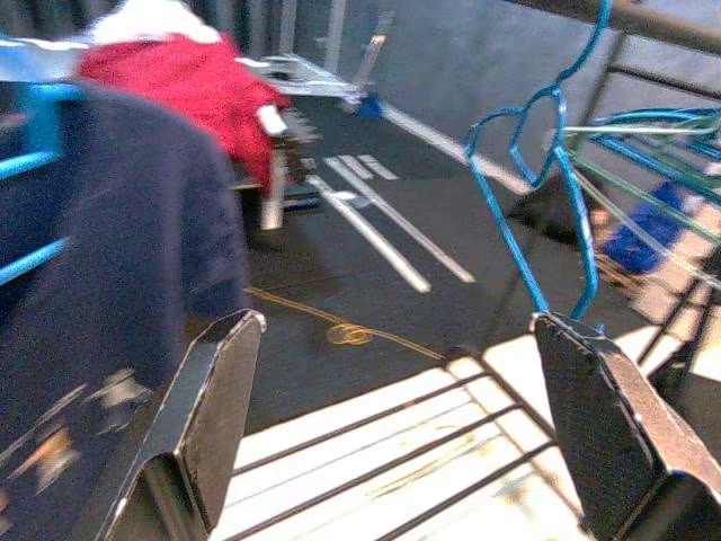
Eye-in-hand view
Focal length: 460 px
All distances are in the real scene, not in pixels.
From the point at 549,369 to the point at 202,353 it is 7.3 centimetres.
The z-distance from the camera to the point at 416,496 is 93.5 centimetres.
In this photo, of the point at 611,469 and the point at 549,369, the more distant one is the point at 549,369.
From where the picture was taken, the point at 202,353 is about 8.3 centimetres away.
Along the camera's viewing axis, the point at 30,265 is 23.9 centimetres out.
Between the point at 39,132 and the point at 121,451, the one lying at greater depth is the point at 39,132.
